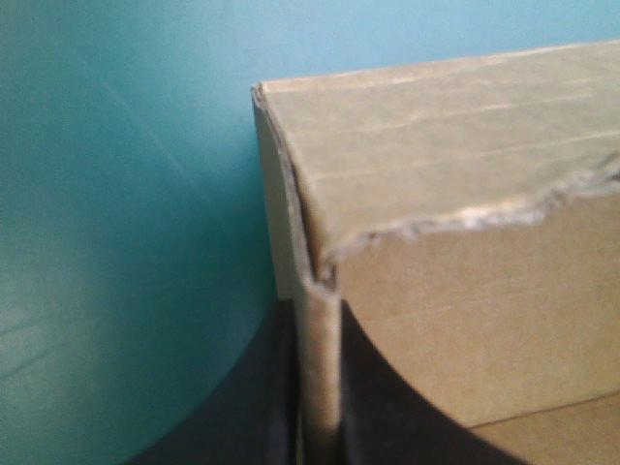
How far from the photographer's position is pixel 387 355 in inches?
8.19

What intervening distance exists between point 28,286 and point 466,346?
0.190 meters

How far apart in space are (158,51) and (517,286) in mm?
186

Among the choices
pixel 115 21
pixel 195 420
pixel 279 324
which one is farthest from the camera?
pixel 115 21

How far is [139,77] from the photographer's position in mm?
204

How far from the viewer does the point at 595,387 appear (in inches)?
9.15

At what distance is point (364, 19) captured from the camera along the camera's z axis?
218 millimetres

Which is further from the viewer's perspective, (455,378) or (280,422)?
(455,378)

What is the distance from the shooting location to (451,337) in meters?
0.212

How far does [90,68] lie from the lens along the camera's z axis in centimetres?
20.1

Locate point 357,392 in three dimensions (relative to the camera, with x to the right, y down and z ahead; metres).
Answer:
(0.008, 0.029, 0.076)

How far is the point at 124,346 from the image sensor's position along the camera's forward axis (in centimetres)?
21.1

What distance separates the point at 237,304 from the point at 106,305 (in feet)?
0.185

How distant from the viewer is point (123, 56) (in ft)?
0.664

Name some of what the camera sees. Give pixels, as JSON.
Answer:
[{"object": "box", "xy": [465, 194]}]

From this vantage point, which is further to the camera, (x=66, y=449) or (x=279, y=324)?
(x=66, y=449)

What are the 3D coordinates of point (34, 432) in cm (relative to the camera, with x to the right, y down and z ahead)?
(-11.7, 9.6, 20.8)

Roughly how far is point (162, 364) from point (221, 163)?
94 mm
